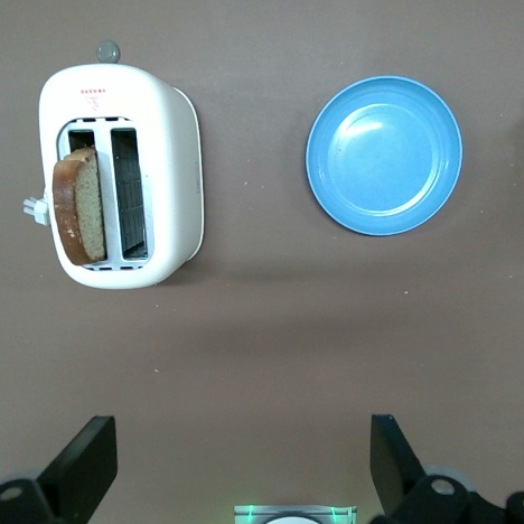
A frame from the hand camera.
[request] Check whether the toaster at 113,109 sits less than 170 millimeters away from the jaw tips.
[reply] No
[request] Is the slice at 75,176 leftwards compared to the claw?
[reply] Yes
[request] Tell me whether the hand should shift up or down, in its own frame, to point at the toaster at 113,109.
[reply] up
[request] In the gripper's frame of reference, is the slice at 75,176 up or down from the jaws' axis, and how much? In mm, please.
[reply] 116 up
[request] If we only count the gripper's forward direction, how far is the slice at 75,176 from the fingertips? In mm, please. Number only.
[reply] 222
